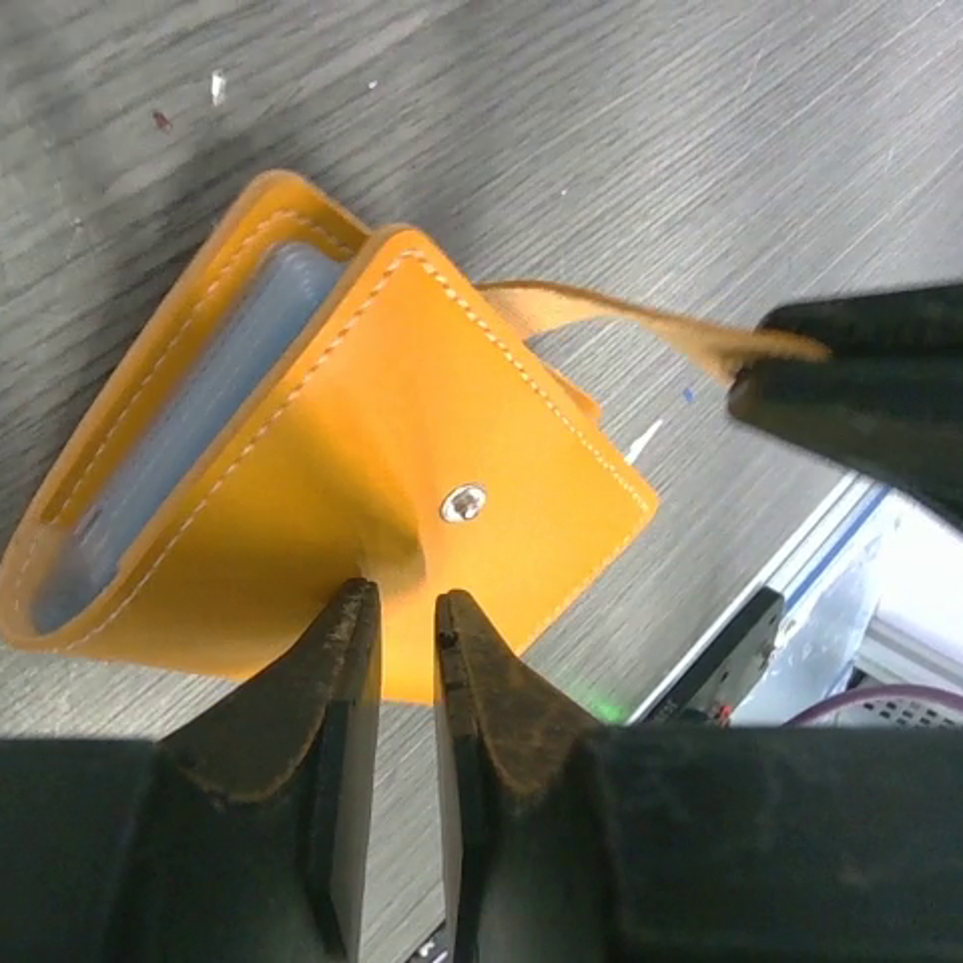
<question>Camera distance of the wallet? Reply in plain English.</question>
<answer>Somewhere near 0.116 m.</answer>
<question>In which direction and by how much should the end effector translate sideways to align with the wallet? Reply in plain English.</question>
<answer>It comes to 0.008 m left.</answer>
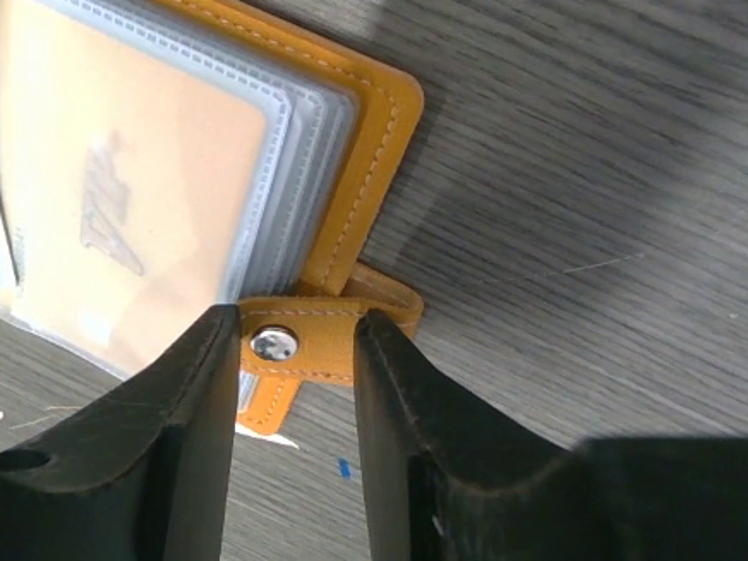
<question>Camera distance of the orange wallet? Reply in plain English.</question>
<answer>Somewhere near 0.147 m.</answer>
<question>In which direction and by how much should the end effector translate sideways to align with the orange wallet? Reply in plain English.</question>
<answer>It comes to 0.010 m right.</answer>
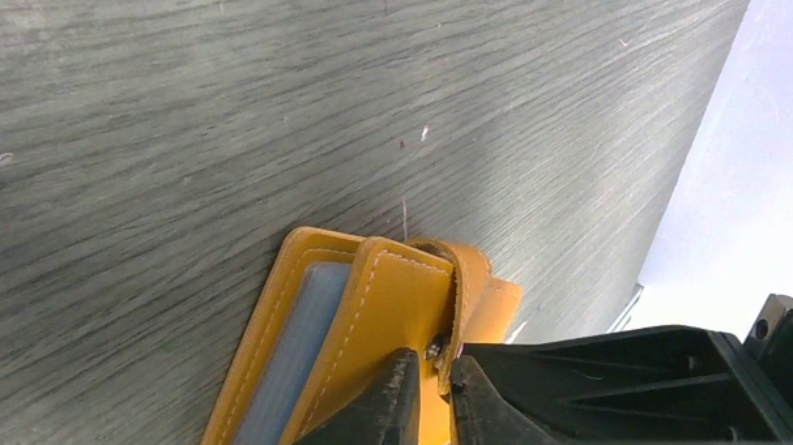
<question>Camera distance of the wallet? Reply in plain English.</question>
<answer>Somewhere near 0.117 m.</answer>
<question>In which direction and by how much should the end effector translate sideways to align with the wallet? Reply in plain English.</question>
<answer>It comes to 0.013 m left.</answer>
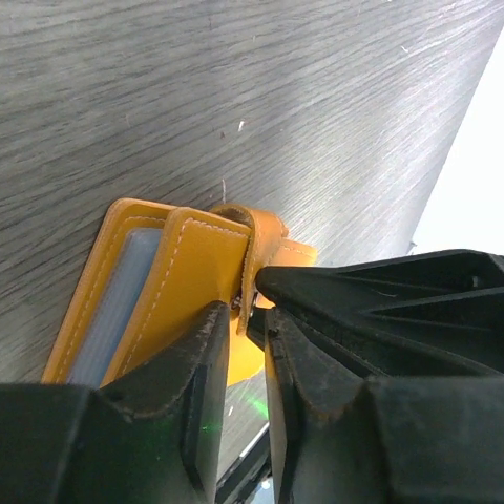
<question>Camera distance of the wallet? Reply in plain English.</question>
<answer>Somewhere near 0.110 m.</answer>
<question>In which direction and by how much should the end effector translate sideways to align with the wallet? Reply in plain English.</question>
<answer>It comes to 0.015 m left.</answer>
